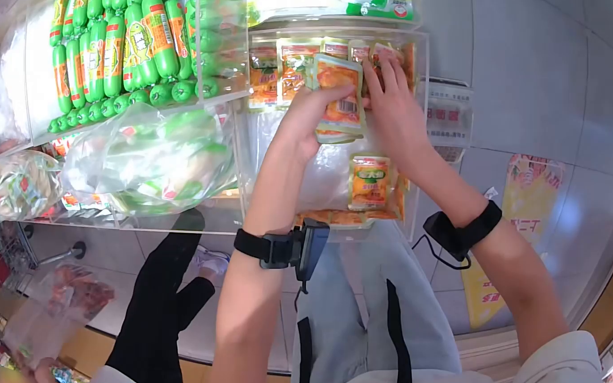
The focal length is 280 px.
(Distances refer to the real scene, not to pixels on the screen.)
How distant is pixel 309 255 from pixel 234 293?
3.76 inches

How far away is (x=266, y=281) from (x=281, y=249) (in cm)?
3.6

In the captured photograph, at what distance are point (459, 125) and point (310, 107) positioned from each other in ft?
2.761

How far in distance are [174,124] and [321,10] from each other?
0.731ft

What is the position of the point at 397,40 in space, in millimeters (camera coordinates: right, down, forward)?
(131, -226, 346)

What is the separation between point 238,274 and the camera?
0.870 ft

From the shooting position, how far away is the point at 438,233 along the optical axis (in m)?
0.304

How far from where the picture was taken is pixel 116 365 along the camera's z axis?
1.609 feet

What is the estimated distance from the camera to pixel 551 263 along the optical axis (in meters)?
1.270

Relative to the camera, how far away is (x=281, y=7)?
274 millimetres

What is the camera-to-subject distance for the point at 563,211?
44.90 inches

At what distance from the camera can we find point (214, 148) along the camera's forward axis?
0.333m

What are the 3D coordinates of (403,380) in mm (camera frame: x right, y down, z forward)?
(143, 275, 315)

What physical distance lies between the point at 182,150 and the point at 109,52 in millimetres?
152

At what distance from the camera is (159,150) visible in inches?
11.49

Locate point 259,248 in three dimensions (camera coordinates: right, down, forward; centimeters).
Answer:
(-4.7, 5.7, 26.8)

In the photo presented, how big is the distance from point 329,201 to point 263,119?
0.559 ft

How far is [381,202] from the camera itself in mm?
450
